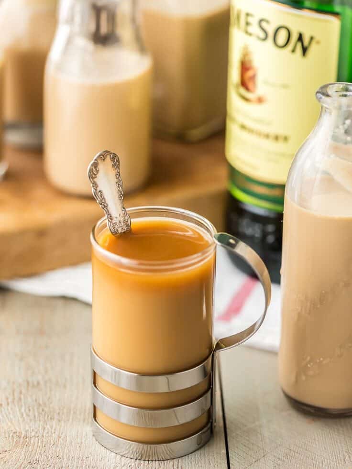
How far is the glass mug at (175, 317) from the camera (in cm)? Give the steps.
Endpoints: (180, 207), (180, 458)
Physical size ≈ 13.3 cm
Size in pixels = 458 − 207 = 251 px
Focal length ≈ 1320 px
Distance = focal length × physical size ÷ size in pixels = 1320 × 13.3 ÷ 251 = 69.9 cm
